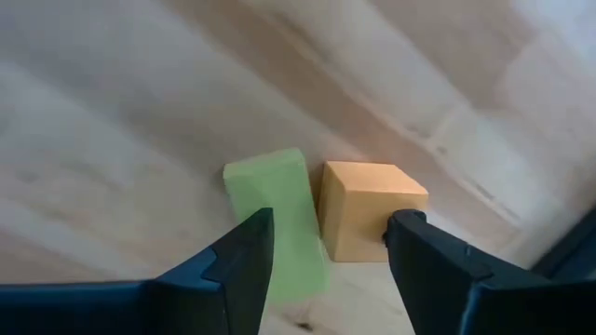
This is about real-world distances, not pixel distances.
* **Euclidean the spot at (x=259, y=288)–the spot at (x=557, y=220):** 16.3 centimetres
* **direct distance the spot at (x=495, y=246)–the spot at (x=61, y=77):** 20.2 centimetres
* **the spot at (x=495, y=246) z-depth:** 15.8 centimetres
* **the spot at (x=557, y=220) z distance from camera:** 15.8 centimetres
* **range to the spot at (x=259, y=288):** 8.5 centimetres
* **camera depth of the spot at (x=61, y=77):** 9.9 centimetres
